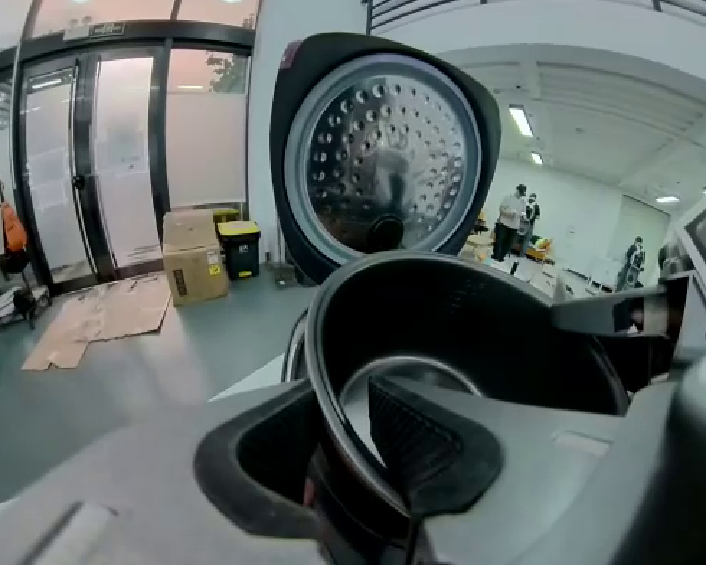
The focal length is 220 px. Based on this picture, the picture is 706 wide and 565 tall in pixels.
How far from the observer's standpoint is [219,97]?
5.225ft

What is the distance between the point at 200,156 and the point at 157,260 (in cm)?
123.5

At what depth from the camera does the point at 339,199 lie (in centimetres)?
20.7

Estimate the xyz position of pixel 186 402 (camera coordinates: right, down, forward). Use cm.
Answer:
(-87.9, 66.0, 89.8)

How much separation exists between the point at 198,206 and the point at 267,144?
40.49 inches

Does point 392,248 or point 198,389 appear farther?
point 198,389

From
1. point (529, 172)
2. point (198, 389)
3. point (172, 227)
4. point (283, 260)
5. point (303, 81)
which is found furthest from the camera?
point (529, 172)

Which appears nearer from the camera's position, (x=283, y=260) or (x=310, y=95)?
(x=310, y=95)

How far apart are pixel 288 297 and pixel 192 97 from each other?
230.4 cm

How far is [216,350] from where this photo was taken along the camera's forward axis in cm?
125.5

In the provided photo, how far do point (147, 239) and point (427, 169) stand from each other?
9.075 ft

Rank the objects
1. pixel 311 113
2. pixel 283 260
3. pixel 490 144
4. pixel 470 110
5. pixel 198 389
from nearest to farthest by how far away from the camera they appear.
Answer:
pixel 311 113
pixel 470 110
pixel 490 144
pixel 198 389
pixel 283 260

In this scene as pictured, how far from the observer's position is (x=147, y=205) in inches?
63.32

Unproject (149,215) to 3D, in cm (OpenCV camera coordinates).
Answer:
(-211.4, -68.6, 166.2)

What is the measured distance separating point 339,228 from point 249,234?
2.025 m

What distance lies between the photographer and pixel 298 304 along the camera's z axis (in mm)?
1855

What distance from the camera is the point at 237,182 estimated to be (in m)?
2.164

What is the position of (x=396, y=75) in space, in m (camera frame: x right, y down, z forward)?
(0.044, -0.190, 0.152)

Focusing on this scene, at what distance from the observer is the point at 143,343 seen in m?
1.107

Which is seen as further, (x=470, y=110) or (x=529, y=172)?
(x=529, y=172)

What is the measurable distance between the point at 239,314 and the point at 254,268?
27.12 inches

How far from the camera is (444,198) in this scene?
0.247 meters

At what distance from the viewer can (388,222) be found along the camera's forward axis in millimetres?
239
